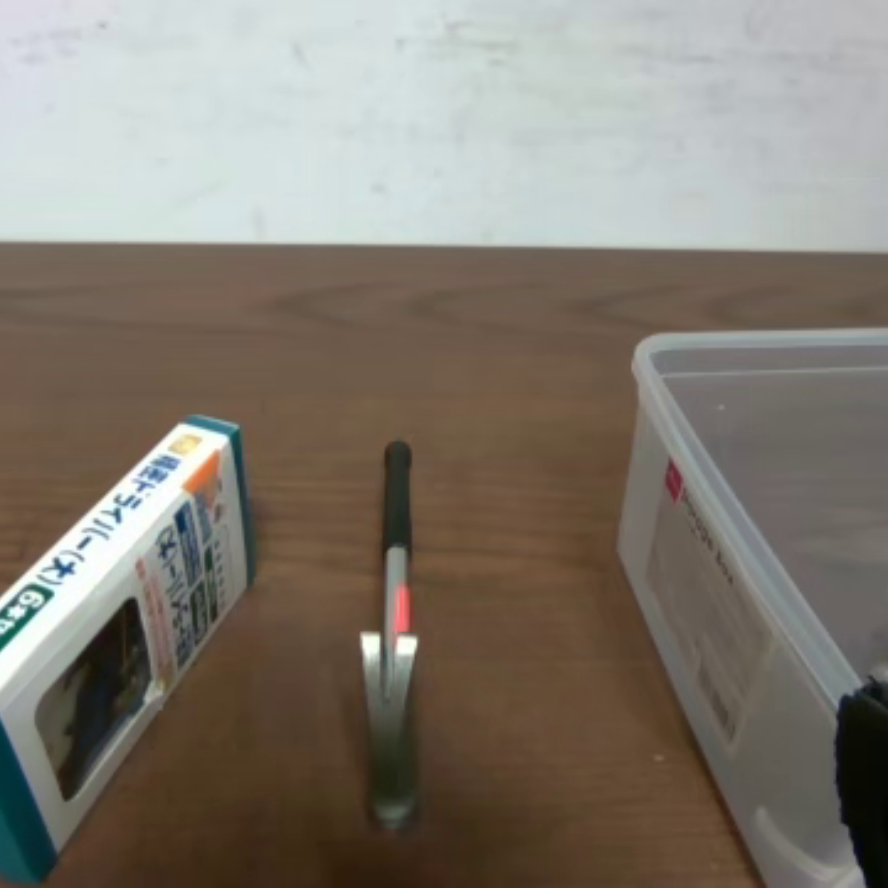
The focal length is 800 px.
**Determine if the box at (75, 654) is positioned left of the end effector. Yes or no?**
yes

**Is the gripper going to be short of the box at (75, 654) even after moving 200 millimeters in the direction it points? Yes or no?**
no

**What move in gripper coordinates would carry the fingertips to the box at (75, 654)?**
left 99 millimeters, then down 75 millimeters, then forward 100 millimeters

